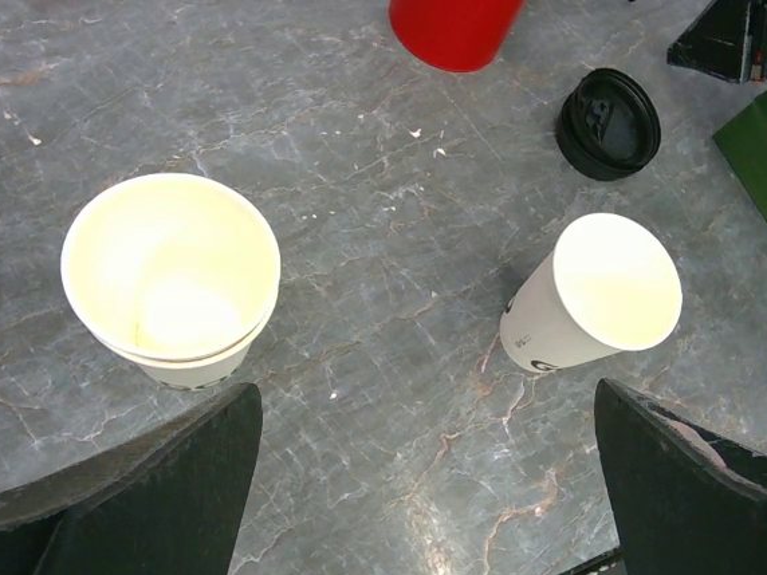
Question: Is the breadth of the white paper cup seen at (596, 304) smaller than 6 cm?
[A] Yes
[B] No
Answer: [B] No

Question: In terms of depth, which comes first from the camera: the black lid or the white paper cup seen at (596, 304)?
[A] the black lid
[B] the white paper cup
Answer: [B] the white paper cup

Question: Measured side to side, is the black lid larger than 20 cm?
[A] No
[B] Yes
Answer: [A] No

